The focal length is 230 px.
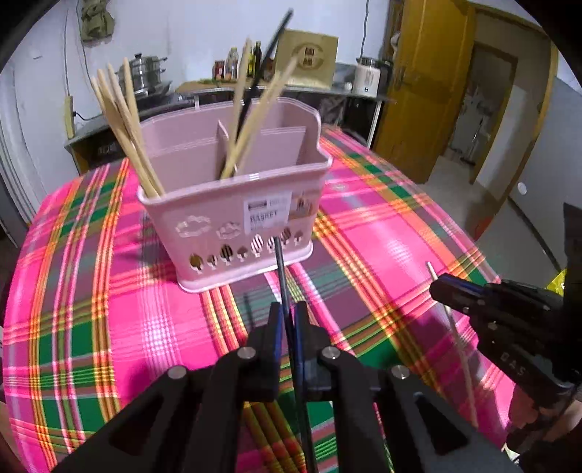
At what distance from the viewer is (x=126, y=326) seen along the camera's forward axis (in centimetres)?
15.9

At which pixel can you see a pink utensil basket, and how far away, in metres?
[231, 203], 0.151 metres

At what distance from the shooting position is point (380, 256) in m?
0.25

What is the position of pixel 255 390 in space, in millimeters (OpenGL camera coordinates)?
(-12, -52, -63)

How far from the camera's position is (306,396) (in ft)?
0.21

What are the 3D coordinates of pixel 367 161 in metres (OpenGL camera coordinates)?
(0.153, 0.151, -0.417)

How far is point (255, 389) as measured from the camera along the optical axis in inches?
2.50

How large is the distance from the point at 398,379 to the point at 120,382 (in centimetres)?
21.1

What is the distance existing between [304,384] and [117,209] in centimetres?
34.8

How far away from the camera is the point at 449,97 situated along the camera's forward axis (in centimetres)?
122.1

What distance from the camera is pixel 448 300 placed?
0.14m

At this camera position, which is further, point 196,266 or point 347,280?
point 347,280

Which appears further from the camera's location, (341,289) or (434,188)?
(434,188)

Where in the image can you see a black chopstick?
(280, 269)

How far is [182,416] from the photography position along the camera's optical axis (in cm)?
4.6

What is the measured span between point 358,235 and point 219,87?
0.95 metres

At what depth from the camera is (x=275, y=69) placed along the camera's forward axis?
87.1 cm

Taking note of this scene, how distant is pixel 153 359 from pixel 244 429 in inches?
3.78

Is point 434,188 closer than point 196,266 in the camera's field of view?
No
